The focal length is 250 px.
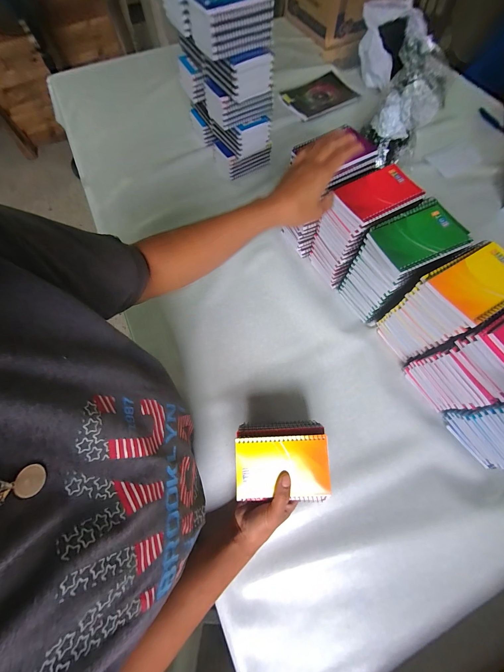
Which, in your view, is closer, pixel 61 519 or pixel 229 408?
pixel 61 519

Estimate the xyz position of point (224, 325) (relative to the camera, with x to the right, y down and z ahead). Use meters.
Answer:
(-0.057, -0.022, 0.515)

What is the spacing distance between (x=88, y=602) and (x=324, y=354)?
0.436m

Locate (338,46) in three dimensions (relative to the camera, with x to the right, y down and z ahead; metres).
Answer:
(0.314, -1.052, 0.908)

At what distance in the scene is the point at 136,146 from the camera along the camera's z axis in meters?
0.725

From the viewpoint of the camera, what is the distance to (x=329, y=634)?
34.2 centimetres

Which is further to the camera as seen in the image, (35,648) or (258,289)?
(258,289)

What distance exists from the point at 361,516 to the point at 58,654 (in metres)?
0.385

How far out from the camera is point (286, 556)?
14.59 inches

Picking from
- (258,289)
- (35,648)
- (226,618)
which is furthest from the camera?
(258,289)

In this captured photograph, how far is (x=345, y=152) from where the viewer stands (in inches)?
13.04

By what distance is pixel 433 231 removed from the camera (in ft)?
1.213

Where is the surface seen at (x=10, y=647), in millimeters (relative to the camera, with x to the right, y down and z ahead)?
(-119, 154, 123)

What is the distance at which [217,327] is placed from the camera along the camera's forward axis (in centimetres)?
51.1

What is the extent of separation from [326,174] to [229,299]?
11.34 inches

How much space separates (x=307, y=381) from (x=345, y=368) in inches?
3.04

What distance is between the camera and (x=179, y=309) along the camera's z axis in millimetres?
508

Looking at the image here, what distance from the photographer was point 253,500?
0.349 meters

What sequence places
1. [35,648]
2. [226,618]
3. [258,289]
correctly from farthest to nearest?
[258,289] → [226,618] → [35,648]

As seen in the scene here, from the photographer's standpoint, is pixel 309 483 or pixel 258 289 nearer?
pixel 309 483

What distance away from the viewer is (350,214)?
388mm

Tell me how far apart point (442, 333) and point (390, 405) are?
0.152 metres

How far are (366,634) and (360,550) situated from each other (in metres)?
0.095
